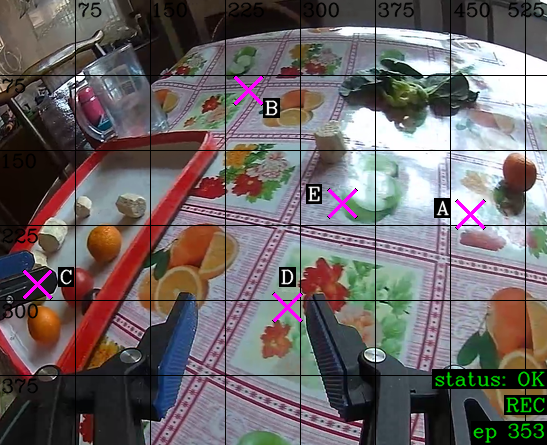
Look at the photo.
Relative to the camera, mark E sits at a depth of 0.232 metres.
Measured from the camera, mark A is 0.196 metres away.
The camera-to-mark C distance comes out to 0.135 metres.
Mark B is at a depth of 0.409 metres.
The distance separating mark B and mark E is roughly 0.271 metres.
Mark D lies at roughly 0.182 metres from the camera.
